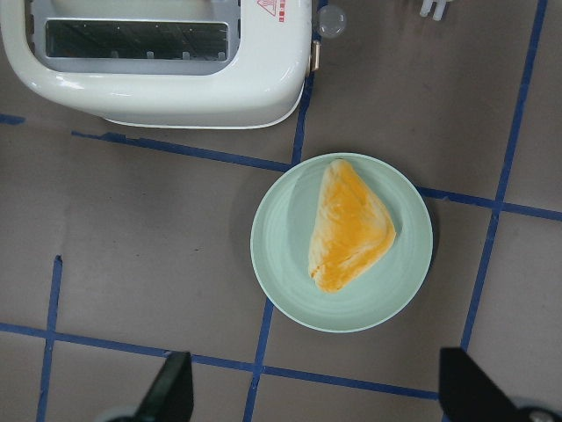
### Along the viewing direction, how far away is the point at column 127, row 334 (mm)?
474 mm

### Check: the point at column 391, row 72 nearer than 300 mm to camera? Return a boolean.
false

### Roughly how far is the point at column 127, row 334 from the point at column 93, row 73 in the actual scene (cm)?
31.0 cm

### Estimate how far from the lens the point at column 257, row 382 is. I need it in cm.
48.4 cm

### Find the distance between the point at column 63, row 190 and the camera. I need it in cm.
45.4 cm

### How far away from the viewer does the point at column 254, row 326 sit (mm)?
476 mm

